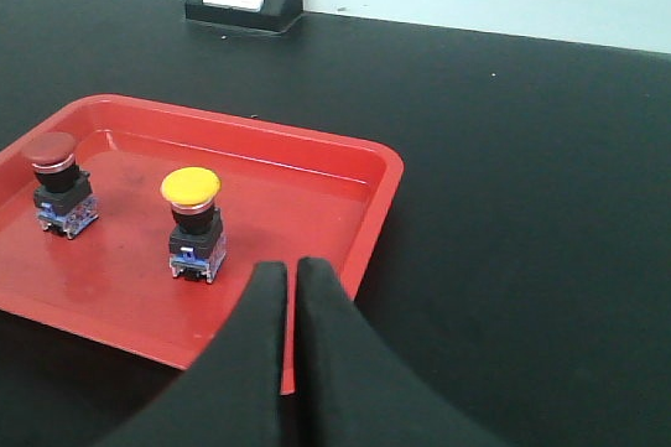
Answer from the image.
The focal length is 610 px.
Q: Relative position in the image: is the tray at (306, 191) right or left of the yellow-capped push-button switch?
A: right
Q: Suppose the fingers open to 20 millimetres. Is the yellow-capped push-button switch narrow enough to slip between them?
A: no
